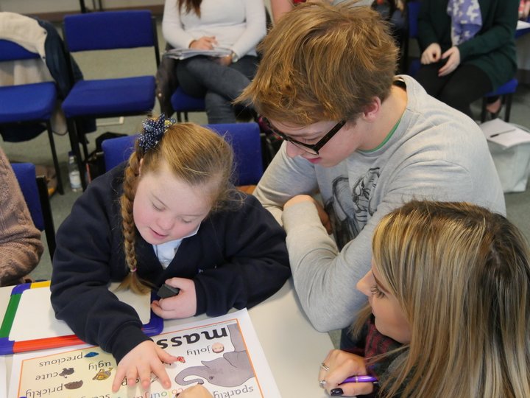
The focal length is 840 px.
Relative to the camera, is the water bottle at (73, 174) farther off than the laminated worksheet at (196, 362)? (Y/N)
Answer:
Y
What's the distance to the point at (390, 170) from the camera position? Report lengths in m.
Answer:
Estimated at 1.607 m.
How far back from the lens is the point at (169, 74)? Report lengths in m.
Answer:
3.209 m from the camera.
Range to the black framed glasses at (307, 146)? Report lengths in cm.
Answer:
Estimated at 156.5 cm.
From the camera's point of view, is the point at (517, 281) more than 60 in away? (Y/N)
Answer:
N
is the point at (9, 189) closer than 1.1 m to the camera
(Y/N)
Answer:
N
